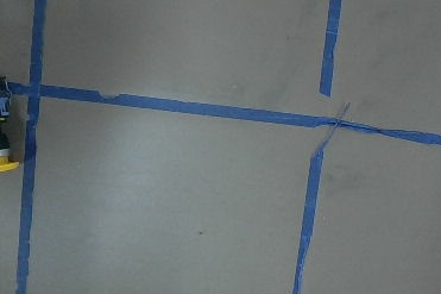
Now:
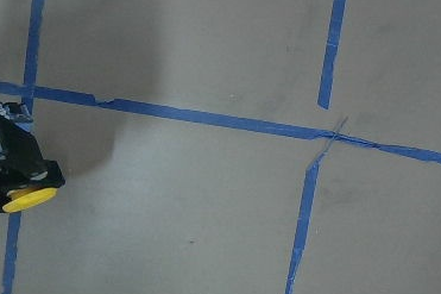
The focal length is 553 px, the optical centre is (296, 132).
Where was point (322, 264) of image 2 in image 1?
[330, 250]
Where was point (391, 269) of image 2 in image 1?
[398, 253]
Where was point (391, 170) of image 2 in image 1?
[395, 155]
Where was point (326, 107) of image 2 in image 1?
[328, 95]
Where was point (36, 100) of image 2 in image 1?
[42, 99]
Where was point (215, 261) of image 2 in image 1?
[224, 250]
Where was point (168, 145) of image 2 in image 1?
[173, 138]
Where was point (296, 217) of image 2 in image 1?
[302, 204]
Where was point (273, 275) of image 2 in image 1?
[282, 263]
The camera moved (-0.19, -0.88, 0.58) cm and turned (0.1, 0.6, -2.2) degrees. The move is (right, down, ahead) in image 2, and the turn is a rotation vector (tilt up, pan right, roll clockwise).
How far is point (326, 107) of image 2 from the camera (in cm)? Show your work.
In image 1: (328, 95)
Lens distortion: small
With the camera's turn undone = (328, 95) rotated by (-0.1, -0.6, 2.2) degrees = (324, 97)
Disparity in y = 97 - 107 = -10 px
Pixels from centre = 97 - 132 = -35 px
Depth = (focal length * move down - pixels from centre * move ahead) / disparity = (553 * (-0.88) - (-35) * 0.58) / (-10) = (-486.64 - (-20.3)) / (-10) = -466.34 / (-10) = 46.6 cm
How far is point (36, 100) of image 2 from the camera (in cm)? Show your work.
In image 1: (42, 99)
Lens distortion: small
With the camera's turn undone = (42, 99) rotated by (-0.1, -0.6, 2.2) degrees = (36, 90)
Disparity in y = 90 - 100 = -10 px
Pixels from centre = 90 - 132 = -42 px
Depth = (focal length * move down - pixels from centre * move ahead) / disparity = (553 * (-0.88) - (-42) * 0.58) / (-10) = (-486.64 - (-24.36)) / (-10) = -462.28 / (-10) = 46.2 cm
